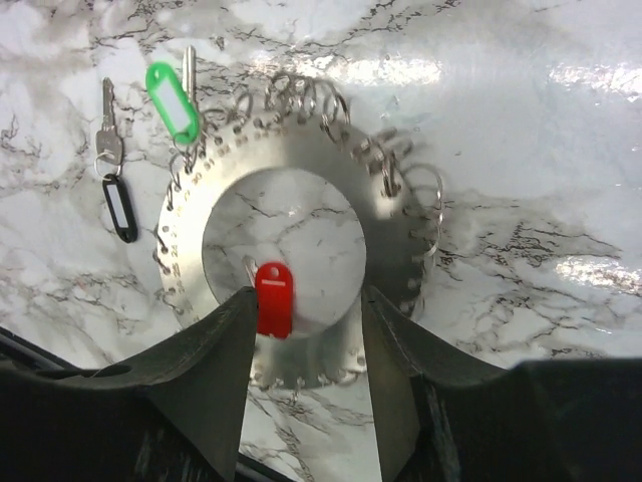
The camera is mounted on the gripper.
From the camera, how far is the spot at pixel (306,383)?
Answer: I'd estimate 23.9 centimeters.
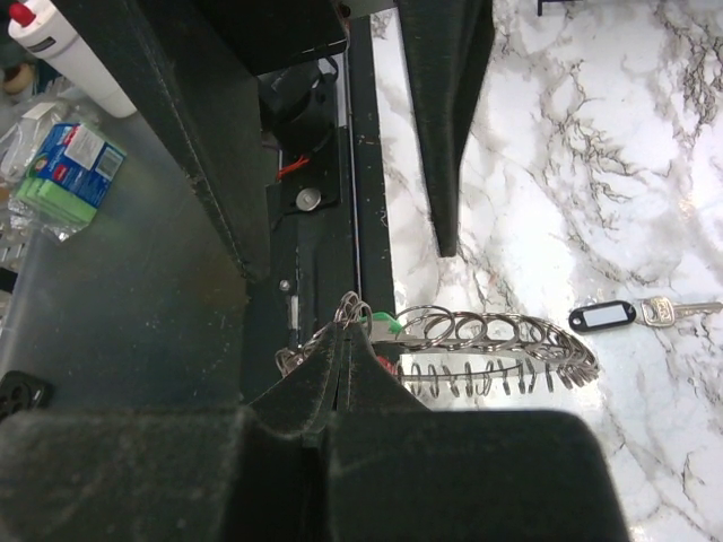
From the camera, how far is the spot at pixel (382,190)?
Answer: I'd estimate 47.5 centimeters.
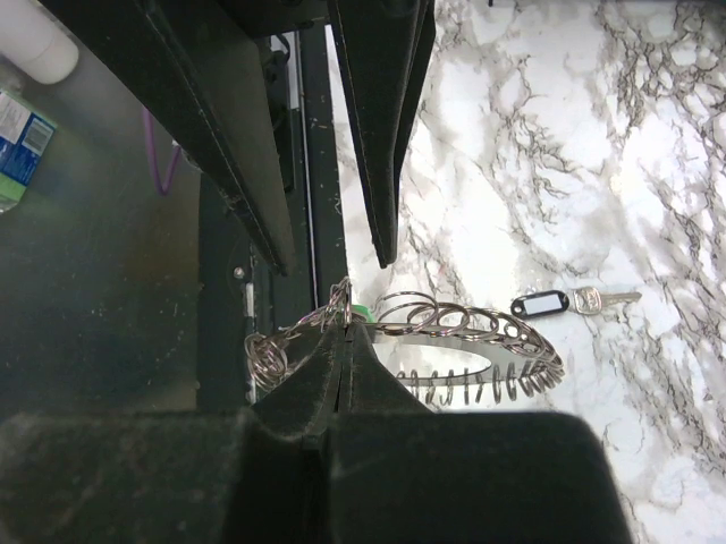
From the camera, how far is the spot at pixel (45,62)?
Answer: I'd estimate 60.1 centimeters.
